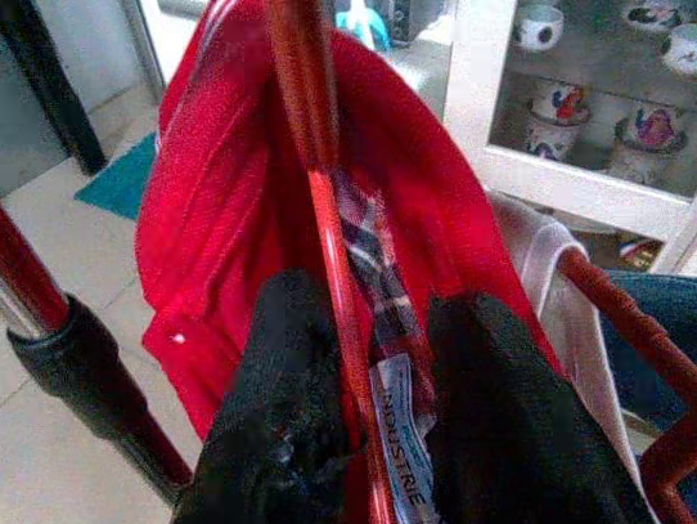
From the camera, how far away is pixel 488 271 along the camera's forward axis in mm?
132

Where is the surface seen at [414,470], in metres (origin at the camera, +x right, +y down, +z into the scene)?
(0.011, 0.036, 0.089)

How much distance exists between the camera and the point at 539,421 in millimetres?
64

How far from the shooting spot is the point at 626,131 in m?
0.68

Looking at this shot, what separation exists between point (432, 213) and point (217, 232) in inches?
2.07

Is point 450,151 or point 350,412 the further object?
point 450,151

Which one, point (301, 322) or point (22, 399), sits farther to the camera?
point (22, 399)

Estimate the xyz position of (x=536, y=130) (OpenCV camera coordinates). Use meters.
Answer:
(0.257, -0.179, 0.706)

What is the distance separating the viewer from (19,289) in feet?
0.56

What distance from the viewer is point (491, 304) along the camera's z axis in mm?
82

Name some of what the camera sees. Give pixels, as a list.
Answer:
- red hanger (302, 88)

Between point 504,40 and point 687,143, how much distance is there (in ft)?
0.90

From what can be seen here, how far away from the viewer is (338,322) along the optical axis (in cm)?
8.3

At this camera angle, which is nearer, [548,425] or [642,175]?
[548,425]

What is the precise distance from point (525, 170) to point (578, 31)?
0.16 metres

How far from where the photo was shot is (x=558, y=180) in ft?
2.06

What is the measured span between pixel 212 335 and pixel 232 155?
1.89 inches

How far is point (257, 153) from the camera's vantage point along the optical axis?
0.12 m
